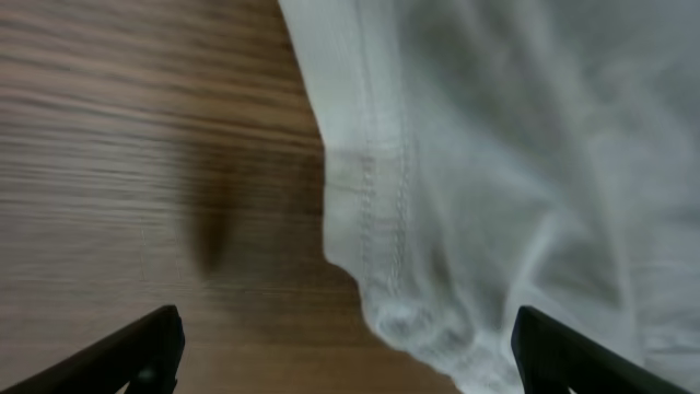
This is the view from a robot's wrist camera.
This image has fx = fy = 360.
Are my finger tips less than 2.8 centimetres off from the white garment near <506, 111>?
nope
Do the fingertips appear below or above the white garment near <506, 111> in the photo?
below
